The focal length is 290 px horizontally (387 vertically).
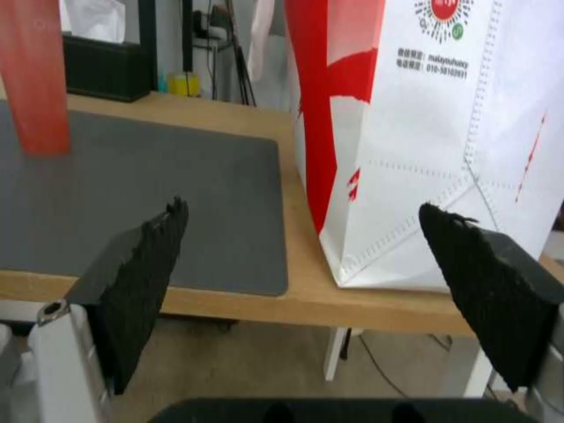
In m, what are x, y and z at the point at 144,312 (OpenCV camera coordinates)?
(-0.045, 0.025, 0.093)

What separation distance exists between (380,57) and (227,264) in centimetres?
18.9

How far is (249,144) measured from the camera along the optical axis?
55.8cm

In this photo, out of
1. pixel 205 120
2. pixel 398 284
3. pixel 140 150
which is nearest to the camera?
pixel 398 284

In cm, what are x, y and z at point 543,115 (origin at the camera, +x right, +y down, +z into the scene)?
(19.5, -5.3, 21.0)

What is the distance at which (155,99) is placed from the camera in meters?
0.749

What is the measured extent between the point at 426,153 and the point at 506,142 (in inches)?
2.36

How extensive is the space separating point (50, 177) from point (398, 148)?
0.411 m

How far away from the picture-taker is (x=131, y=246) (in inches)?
3.59

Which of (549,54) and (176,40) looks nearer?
(549,54)

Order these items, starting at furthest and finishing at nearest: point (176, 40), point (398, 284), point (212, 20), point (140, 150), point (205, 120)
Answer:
1. point (212, 20)
2. point (176, 40)
3. point (205, 120)
4. point (140, 150)
5. point (398, 284)

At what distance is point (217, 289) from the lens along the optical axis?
247 millimetres

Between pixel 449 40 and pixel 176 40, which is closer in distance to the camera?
pixel 449 40

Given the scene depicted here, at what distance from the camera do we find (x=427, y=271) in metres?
0.249

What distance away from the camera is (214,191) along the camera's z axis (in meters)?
0.394

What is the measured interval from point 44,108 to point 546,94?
545 millimetres

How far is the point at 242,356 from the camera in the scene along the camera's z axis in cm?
114.4

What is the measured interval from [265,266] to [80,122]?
466 millimetres

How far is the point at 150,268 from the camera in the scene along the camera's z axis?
97 mm

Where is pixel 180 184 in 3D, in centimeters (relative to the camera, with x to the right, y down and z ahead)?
(-14.3, -2.7, 40.0)

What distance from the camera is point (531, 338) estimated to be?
0.074m

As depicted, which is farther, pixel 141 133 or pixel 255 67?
pixel 141 133

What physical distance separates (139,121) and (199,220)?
0.342m
